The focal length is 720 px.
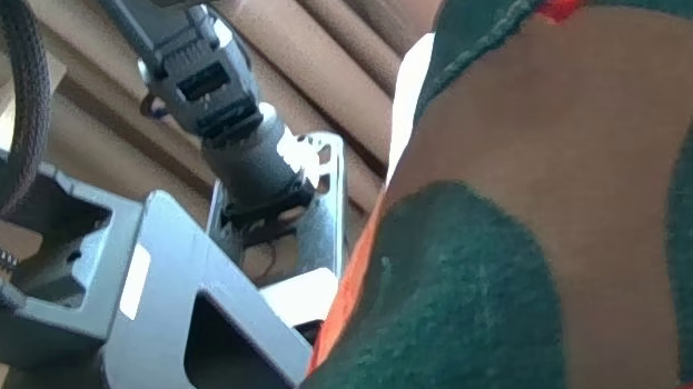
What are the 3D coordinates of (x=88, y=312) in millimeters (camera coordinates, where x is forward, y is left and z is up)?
(339, 113, -53)

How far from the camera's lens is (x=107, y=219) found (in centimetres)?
38.4

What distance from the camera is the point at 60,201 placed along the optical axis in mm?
386

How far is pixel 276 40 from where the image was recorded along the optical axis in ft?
4.707

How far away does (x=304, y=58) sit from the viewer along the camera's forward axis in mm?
1467

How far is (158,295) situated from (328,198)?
0.335 m

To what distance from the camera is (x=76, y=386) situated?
0.332 m

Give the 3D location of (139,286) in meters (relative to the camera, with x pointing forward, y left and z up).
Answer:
(0.372, 0.100, -0.045)

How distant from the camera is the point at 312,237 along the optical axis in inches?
26.88

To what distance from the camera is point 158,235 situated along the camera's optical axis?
1.314 feet

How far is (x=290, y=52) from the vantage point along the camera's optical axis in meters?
1.454

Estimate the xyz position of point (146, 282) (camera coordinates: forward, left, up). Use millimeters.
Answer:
(378, 98, -44)

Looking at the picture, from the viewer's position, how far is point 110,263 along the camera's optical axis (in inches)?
14.30
